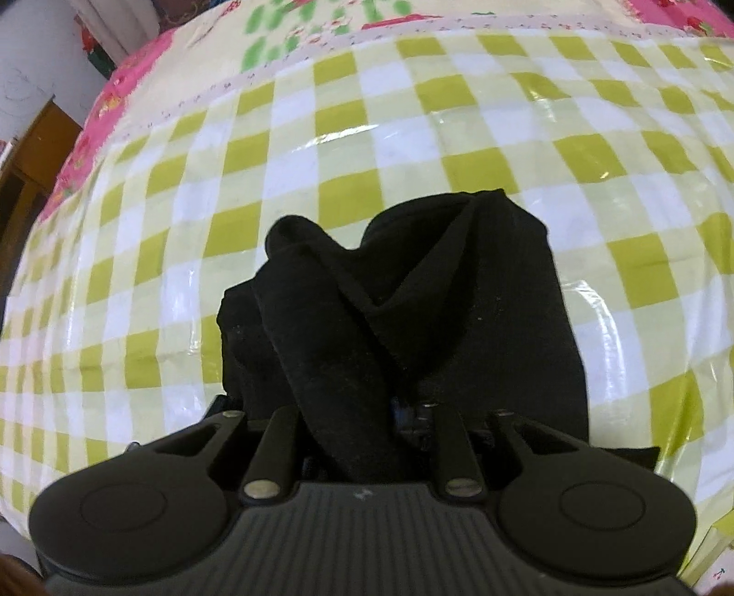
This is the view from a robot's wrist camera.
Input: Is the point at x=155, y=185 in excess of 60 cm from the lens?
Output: no
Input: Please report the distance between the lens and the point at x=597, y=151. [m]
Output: roughly 0.230 m
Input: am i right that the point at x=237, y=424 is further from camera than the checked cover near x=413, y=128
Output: no
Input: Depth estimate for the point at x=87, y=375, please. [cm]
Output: roughly 30.3 cm
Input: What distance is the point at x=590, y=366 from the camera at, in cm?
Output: roughly 18.9 cm
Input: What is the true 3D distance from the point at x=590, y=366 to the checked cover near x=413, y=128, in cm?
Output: roughly 25.2 cm
